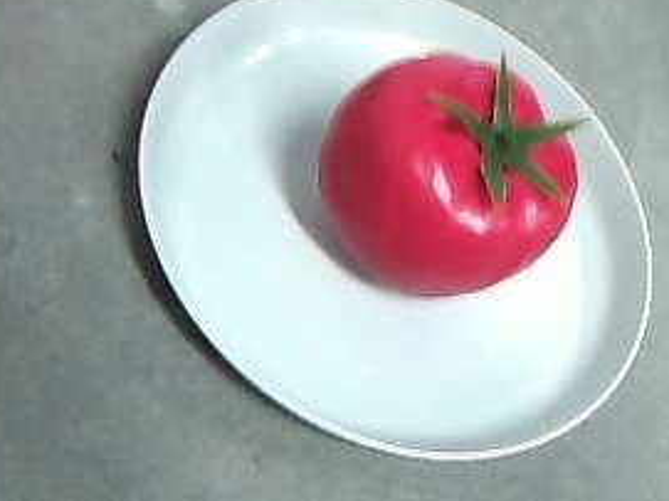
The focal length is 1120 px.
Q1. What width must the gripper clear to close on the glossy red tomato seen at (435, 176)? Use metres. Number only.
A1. 0.083

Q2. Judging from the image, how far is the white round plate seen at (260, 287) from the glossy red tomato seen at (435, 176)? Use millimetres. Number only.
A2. 72

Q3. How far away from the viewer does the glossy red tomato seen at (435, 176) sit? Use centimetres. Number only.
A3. 33.9

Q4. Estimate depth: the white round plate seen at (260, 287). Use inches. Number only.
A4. 14.4

